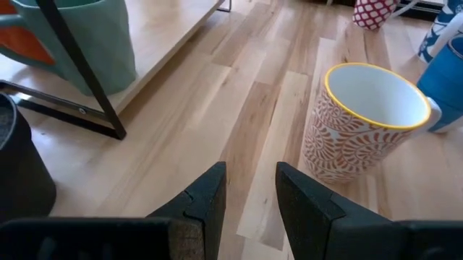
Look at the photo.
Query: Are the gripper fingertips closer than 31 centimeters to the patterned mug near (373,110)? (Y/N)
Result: Y
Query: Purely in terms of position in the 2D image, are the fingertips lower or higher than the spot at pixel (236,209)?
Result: Higher
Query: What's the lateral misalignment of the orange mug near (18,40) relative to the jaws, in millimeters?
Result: 221 millimeters to the left
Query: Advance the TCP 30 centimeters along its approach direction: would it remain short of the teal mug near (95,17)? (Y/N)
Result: N
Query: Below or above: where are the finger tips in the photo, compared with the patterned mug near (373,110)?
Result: Below
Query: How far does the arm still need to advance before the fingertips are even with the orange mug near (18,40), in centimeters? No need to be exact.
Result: Approximately 15 centimeters
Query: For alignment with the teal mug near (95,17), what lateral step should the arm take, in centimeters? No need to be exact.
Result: 13 centimeters to the left
